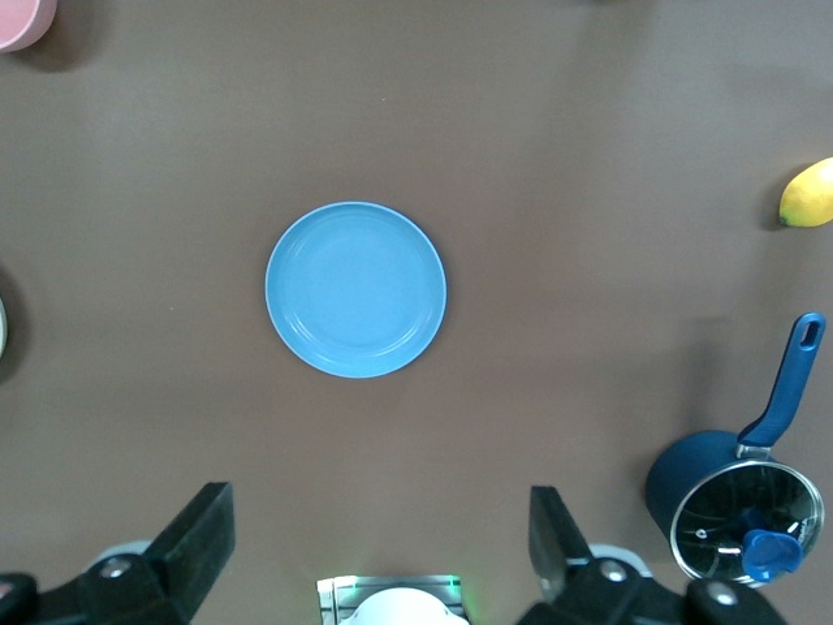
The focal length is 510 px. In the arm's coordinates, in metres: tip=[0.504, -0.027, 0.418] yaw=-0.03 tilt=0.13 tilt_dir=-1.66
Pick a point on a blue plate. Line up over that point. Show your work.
Blue plate: pixel (355, 289)
Where the gripper would land: (408, 279)
Error right in the picture ≈ -0.060 m
Error up in the picture ≈ -0.011 m
Picture right, in the arm's axes = (cos(yaw), sin(yaw)) = (cos(-0.03), sin(-0.03)) = (1.000, -0.030)
Picture up, in the arm's axes = (-sin(yaw), cos(yaw)) = (0.030, 1.000)
Move = error right * picture right + error up * picture up = -0.060 * (1.000, -0.030) + (-0.011) * (0.030, 1.000) = (-0.060, -0.009) m
Goal = tip + move = (0.504, -0.027) + (-0.060, -0.009) = (0.444, -0.036) m
Length of the move = sqrt((-0.060)^2 + (-0.009)^2) = 0.061 m
Lined up to begin with (within 0.02 m)? 0.061 >= 0.02, so no
